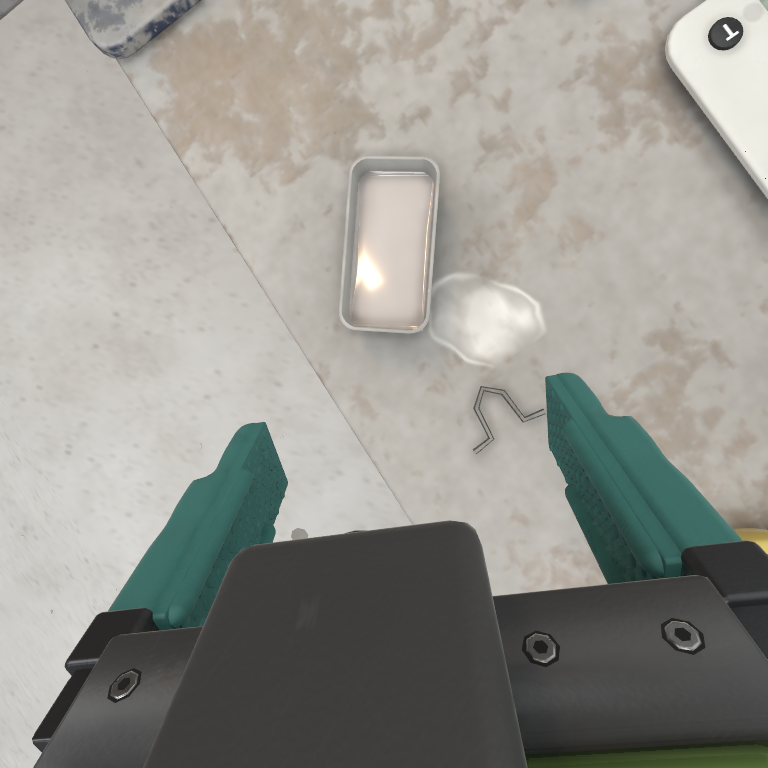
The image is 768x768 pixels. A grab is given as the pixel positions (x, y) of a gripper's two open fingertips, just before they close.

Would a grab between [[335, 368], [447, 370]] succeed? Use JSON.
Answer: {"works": false, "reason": "misses"}

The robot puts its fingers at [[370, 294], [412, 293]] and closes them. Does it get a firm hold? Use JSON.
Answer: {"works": false, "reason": "too_narrow"}

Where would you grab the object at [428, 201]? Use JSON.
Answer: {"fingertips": [[337, 256], [452, 260]]}

